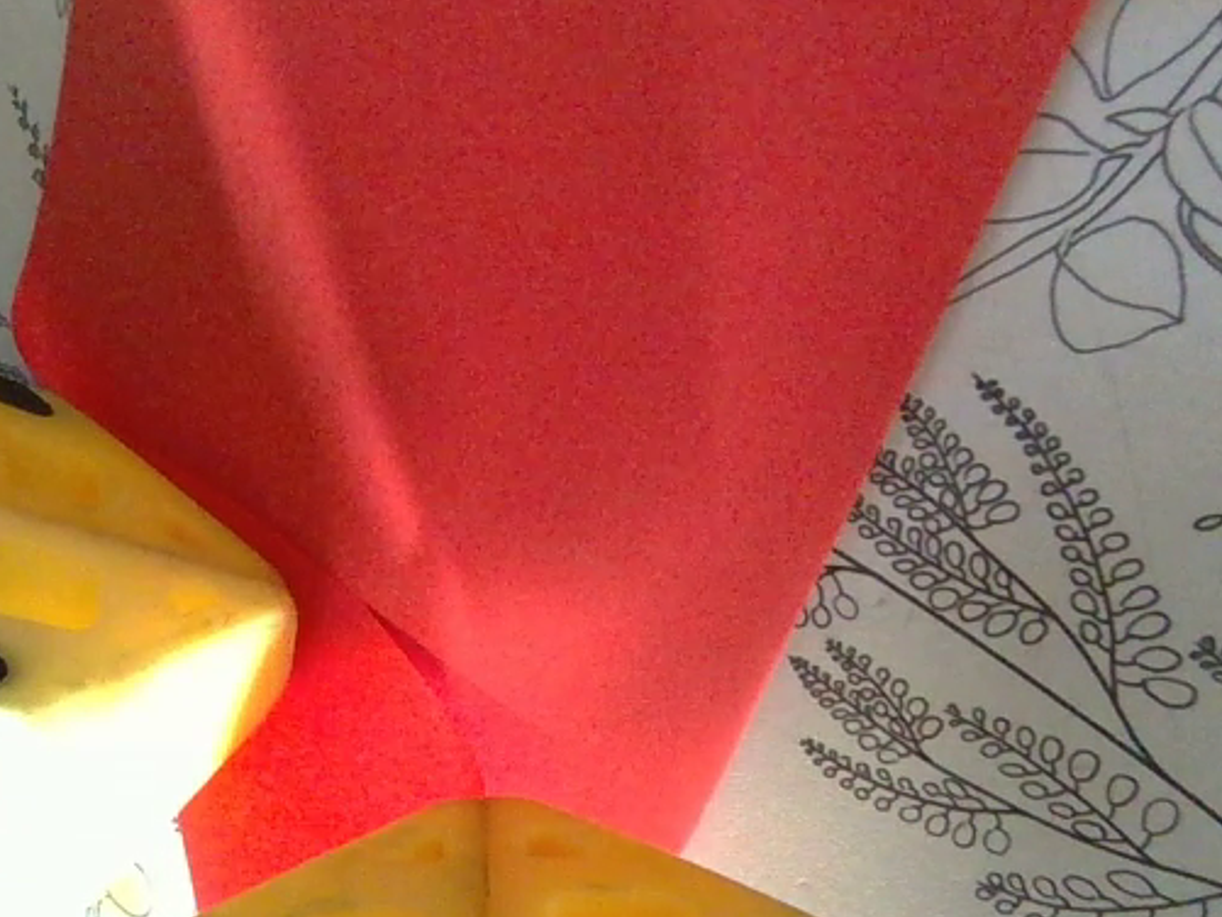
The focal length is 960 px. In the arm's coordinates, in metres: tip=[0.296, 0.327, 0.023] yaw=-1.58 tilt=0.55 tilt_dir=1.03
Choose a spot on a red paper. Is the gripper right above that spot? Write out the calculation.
Red paper: at (518, 245)
Going straight down, the gripper lands at: (523, 808)
Offset right in the image ≈ 0.000 m
Offset up in the image ≈ 0.058 m
Image right, in the arm's axes = (cos(yaw), sin(yaw)) = (cos(-1.58), sin(-1.58)) = (-0.009, -1.000)
Image up, in the arm's axes = (-sin(yaw), cos(yaw)) = (1.000, -0.009)
Move = offset right × image right + offset up × image up = 0.000 × (-0.009, -1.000) + 0.058 × (1.000, -0.009) = (0.058, -0.001) m
Target = tip + move = (0.296, 0.327) + (0.058, -0.001) = (0.354, 0.326) m
Distance to move = √(0.058² + (-0.001)²) = 0.058 m
Lined up (within 0.02 m)? 0.058 ≥ 0.02, so no
